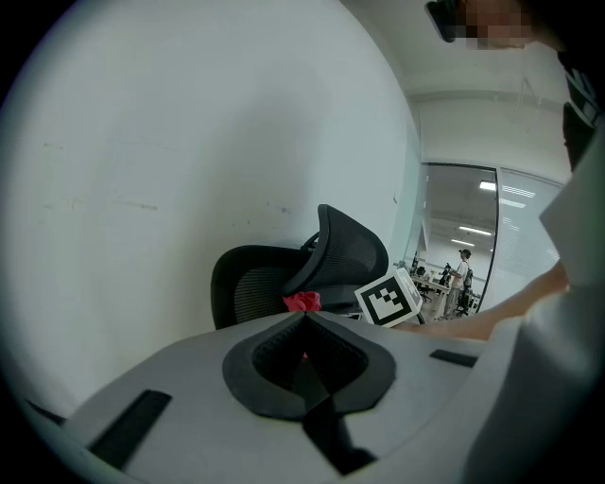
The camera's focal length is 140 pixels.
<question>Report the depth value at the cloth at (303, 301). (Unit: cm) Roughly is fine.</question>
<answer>24 cm.</answer>
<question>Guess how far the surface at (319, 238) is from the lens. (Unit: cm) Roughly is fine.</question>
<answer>20 cm.</answer>
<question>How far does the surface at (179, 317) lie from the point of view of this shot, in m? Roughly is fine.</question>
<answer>0.22 m.</answer>
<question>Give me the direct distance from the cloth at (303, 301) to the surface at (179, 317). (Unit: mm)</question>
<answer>261 mm.</answer>
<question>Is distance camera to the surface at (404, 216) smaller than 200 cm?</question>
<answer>Yep.</answer>
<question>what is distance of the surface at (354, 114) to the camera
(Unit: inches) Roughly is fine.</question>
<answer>17 in.</answer>
